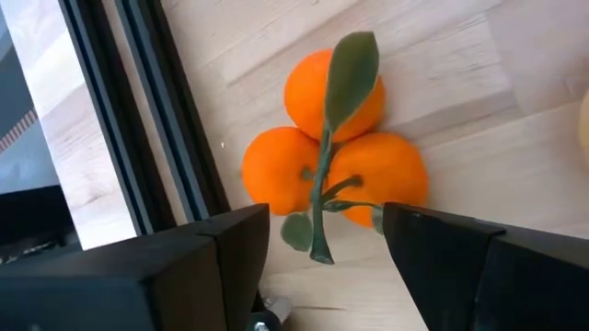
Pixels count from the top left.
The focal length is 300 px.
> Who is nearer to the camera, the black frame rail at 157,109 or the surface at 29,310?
The surface at 29,310 sits closer.
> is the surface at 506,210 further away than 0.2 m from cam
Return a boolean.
false
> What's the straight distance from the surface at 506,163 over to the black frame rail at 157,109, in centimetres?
21.9 cm
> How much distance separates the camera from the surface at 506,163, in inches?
The camera is 5.4 in from the surface at 506,163.
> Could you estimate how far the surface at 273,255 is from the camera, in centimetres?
Close to 20.2 cm.
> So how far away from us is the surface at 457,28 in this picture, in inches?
That's 5.5 in.
